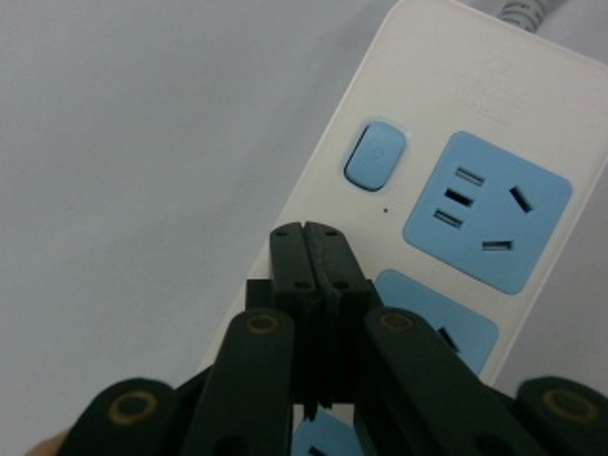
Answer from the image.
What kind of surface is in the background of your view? A plain, pale grey-white surface
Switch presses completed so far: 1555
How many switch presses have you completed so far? 1555 presses
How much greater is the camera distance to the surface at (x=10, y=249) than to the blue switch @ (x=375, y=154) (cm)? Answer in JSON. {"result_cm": 3.0}
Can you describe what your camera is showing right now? My dark gripper, with its fingers closed together, is over a white power strip with blue sockets and a blue switch on a pale surface.
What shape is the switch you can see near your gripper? A rounded rectangle
